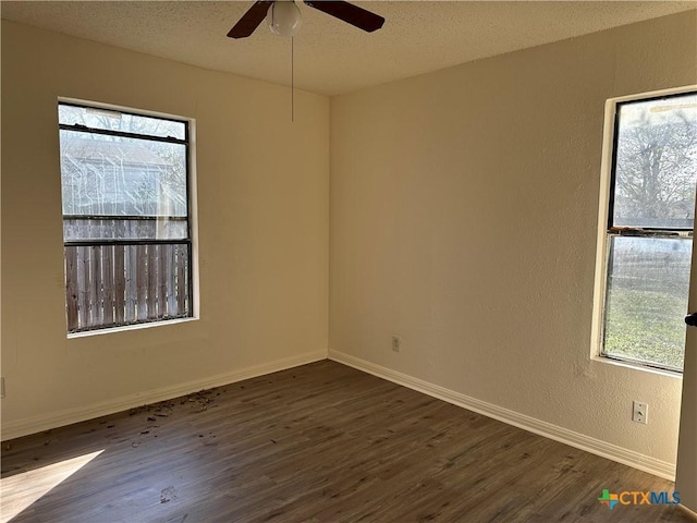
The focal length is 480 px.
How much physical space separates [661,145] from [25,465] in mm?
3948

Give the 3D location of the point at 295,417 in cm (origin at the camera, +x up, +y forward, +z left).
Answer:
(-109, 333, 37)

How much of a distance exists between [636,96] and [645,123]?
0.16 meters

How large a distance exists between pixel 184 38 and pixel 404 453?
9.61ft

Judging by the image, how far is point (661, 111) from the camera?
265 cm

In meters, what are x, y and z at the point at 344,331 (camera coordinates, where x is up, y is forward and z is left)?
(-0.67, 4.59, 0.04)

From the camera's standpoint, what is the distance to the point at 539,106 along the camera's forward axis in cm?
307

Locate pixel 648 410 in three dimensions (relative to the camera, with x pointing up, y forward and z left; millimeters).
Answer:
(-835, 2688, -1686)

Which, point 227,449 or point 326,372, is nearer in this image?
point 227,449

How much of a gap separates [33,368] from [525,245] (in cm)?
329

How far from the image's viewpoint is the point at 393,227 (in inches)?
159

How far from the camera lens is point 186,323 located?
3.75m

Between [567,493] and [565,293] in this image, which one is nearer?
[567,493]

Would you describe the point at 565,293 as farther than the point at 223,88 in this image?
No

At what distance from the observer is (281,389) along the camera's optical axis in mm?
3869

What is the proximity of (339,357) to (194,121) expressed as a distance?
2486 mm

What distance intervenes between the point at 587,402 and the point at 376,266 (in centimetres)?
196

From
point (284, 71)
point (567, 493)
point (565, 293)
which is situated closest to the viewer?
point (567, 493)

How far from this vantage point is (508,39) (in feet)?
9.77

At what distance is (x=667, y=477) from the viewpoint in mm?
2617

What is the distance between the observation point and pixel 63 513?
7.33ft

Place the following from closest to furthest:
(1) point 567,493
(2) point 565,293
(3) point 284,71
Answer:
(1) point 567,493 < (2) point 565,293 < (3) point 284,71

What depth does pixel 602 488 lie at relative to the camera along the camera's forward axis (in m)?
2.52
